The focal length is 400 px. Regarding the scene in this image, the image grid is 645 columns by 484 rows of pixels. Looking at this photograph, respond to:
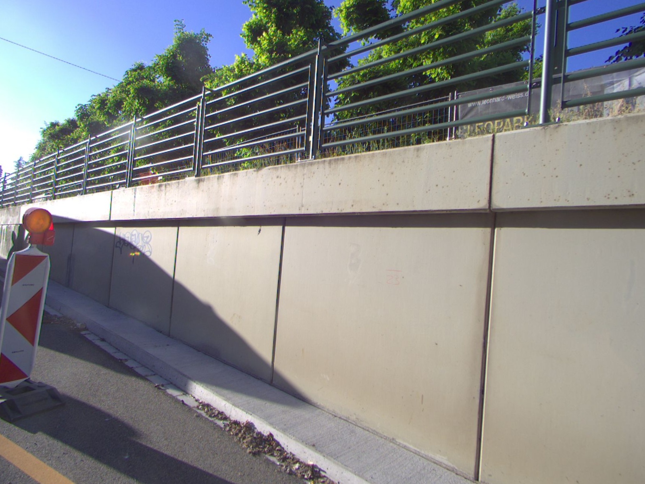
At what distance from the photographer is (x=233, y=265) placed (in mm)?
4453

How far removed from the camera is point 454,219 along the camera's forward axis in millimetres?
2937

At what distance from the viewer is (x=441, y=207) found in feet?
9.50

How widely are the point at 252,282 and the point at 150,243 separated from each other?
235 centimetres

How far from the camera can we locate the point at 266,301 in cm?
409

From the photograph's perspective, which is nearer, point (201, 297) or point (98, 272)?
point (201, 297)

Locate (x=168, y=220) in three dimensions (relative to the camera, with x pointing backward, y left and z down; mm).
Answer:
(-5267, 2070, -283)

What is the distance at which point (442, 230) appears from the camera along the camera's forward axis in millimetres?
2980

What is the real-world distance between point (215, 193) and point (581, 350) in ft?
12.3

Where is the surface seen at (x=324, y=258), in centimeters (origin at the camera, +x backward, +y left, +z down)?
(-364, -2, 15)

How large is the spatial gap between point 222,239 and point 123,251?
2.63m

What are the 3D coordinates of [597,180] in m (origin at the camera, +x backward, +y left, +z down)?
(-2.34, -1.56, -0.33)

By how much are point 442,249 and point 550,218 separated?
708mm

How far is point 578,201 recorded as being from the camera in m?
2.39

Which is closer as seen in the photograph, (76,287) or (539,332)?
(539,332)

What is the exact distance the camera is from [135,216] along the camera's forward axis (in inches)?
232

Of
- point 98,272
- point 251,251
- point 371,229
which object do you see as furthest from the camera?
point 98,272

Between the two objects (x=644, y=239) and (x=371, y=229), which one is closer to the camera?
(x=644, y=239)

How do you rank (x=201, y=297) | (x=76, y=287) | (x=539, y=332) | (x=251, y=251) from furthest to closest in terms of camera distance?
1. (x=76, y=287)
2. (x=201, y=297)
3. (x=251, y=251)
4. (x=539, y=332)

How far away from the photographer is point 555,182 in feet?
8.07

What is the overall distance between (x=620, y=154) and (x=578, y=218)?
396 millimetres

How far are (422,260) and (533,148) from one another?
102 centimetres

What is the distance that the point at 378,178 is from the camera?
323 cm
